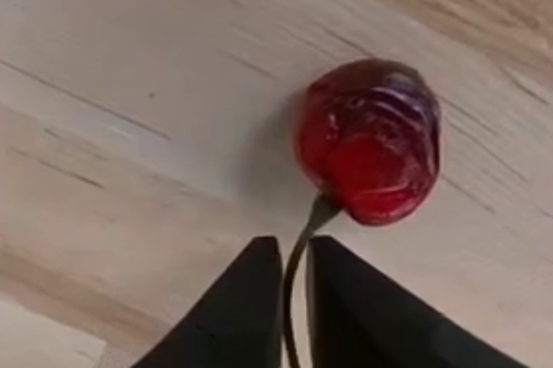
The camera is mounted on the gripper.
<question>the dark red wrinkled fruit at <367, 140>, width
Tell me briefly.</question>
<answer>Around 2cm, I'd say.</answer>
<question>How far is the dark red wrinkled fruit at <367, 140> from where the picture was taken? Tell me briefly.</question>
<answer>10cm, roughly.</answer>
